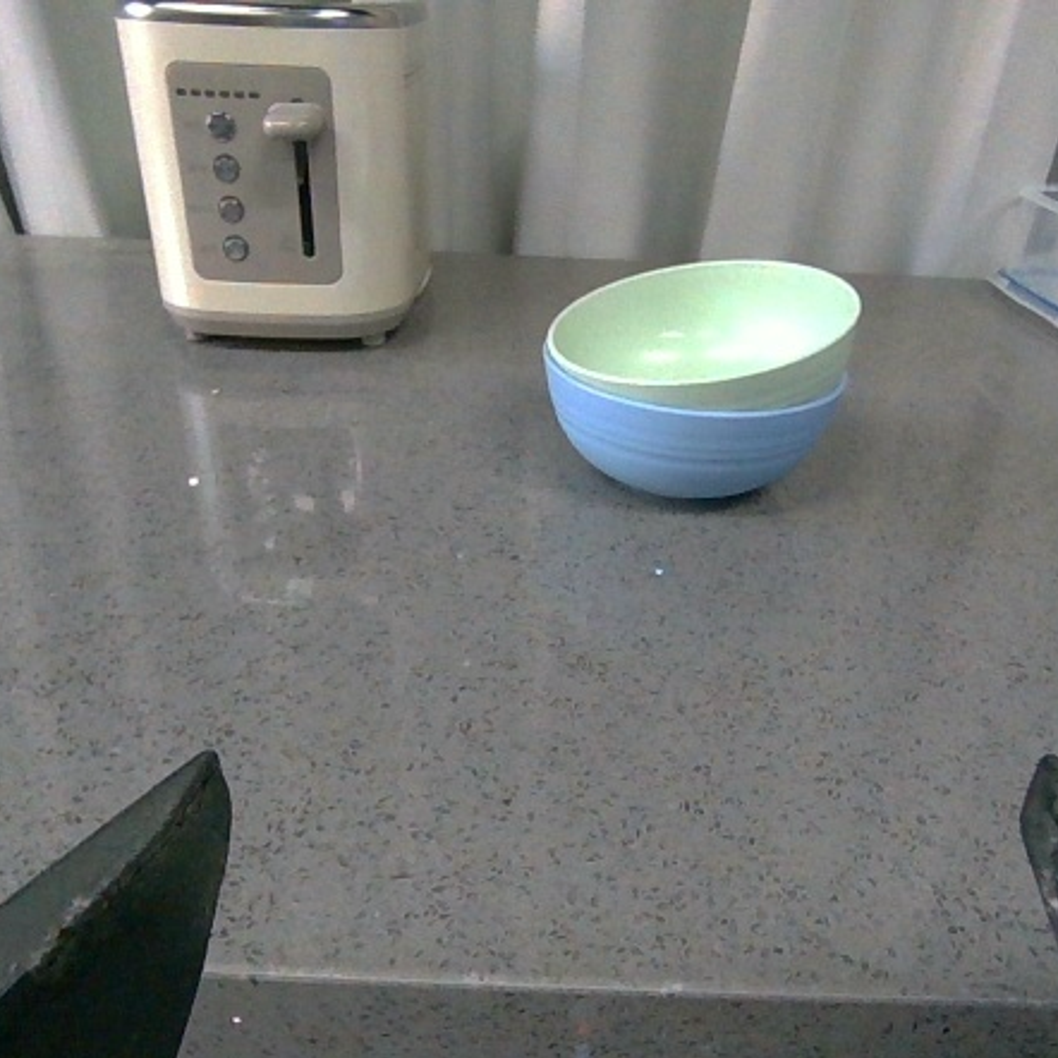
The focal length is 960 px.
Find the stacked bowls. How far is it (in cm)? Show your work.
Location: (702, 386)
Endpoints: (546, 380), (846, 380)
Size in the image = 846 - 546 = 300 px
Real size ≈ 12.6 cm
Depth = focal length · real size / size in the image = 960 · 12.6 / 300 = 40.3 cm
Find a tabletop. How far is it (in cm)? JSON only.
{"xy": [484, 695], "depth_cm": 30.9}
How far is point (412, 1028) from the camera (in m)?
0.229
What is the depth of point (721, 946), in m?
0.233
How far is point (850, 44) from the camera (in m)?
0.704
